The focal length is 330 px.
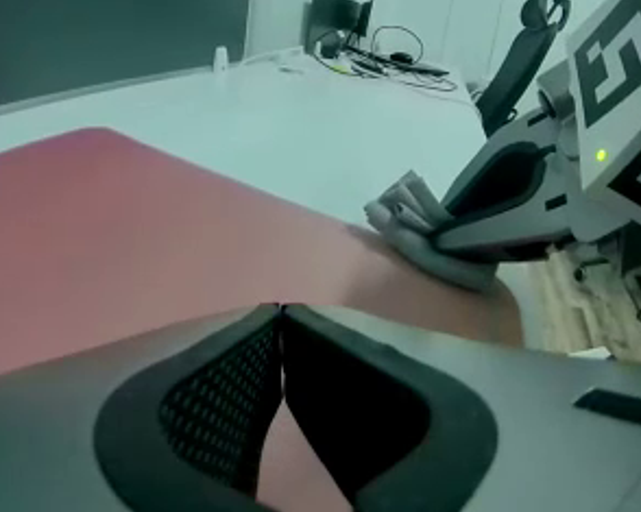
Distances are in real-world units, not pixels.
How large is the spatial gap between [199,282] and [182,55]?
21.51 inches

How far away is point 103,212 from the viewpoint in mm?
206

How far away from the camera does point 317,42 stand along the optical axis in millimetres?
1051

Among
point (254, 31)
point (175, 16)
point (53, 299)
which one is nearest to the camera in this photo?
point (53, 299)

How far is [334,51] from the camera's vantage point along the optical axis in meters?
0.904

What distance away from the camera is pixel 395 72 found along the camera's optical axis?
0.974m

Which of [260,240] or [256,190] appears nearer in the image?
[260,240]

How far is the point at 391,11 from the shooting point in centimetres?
168.3

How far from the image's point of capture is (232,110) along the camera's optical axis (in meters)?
0.421

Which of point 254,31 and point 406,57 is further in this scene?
point 406,57

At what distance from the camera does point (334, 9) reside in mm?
1067

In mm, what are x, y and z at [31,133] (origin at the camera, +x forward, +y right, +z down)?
(262, -315, -111)

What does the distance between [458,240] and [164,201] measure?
20.8 centimetres

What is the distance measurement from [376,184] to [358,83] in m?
0.520

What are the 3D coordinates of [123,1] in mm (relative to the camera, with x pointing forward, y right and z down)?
(336, -296, -365)

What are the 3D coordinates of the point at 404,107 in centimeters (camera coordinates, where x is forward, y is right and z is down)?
(58.8, 17.0, -27.7)

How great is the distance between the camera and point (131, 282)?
0.171m

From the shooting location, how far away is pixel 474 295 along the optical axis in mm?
217

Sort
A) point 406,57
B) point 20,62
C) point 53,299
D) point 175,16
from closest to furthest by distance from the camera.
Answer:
point 53,299 → point 20,62 → point 175,16 → point 406,57

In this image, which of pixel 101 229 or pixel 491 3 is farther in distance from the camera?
pixel 491 3

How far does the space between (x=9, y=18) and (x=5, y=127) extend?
0.444 feet

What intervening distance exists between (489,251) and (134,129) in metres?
0.362

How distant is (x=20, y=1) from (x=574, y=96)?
526 millimetres
